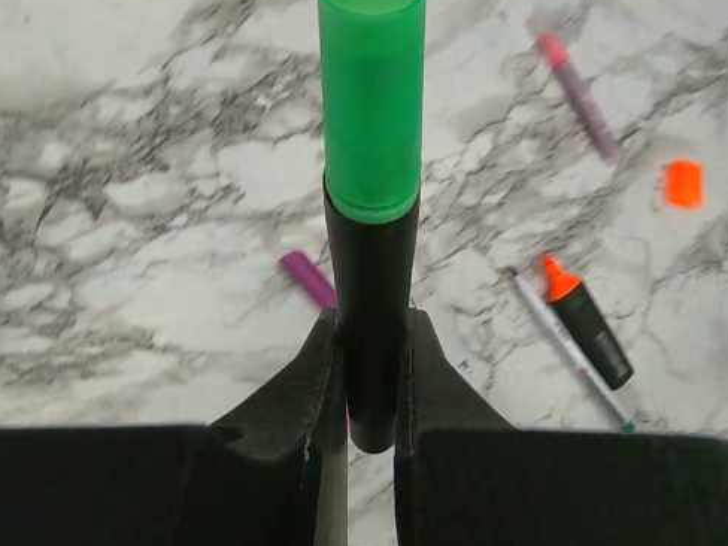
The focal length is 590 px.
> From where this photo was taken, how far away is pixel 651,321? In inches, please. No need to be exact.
16
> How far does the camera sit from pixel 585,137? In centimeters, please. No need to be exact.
41
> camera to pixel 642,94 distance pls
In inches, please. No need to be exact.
17
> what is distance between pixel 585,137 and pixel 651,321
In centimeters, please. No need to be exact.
14
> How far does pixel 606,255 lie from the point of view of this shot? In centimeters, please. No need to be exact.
40
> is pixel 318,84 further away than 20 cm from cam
Yes.
